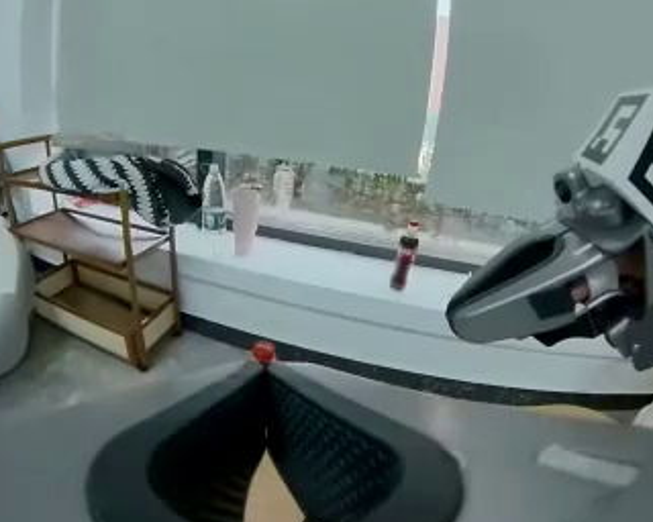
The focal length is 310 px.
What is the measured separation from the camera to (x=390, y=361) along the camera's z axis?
3.856 ft

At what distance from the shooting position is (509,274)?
0.23 m

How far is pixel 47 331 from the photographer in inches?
39.64

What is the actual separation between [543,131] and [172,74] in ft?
4.60

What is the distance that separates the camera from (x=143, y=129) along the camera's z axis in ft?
3.62

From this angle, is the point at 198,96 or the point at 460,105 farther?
the point at 198,96

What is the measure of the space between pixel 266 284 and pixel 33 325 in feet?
3.58

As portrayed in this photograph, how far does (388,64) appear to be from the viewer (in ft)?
2.93

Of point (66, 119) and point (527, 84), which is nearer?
point (527, 84)

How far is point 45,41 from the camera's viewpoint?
893 mm

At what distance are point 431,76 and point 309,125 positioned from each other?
0.45m

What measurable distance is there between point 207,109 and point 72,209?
0.81 meters

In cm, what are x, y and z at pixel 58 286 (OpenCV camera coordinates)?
(-127.5, 16.6, 115.3)

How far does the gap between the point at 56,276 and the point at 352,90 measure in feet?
5.08

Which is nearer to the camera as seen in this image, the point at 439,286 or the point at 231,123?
the point at 231,123

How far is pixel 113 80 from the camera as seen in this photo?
101.6 cm

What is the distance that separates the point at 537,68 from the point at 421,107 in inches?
16.95

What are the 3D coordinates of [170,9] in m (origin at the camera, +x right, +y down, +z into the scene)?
(-0.585, -0.990, 0.861)

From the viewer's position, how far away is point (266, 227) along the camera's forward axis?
4.343 feet

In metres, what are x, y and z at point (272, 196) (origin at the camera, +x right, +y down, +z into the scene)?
(-0.252, -0.303, 1.407)

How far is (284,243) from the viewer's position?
1.30 metres
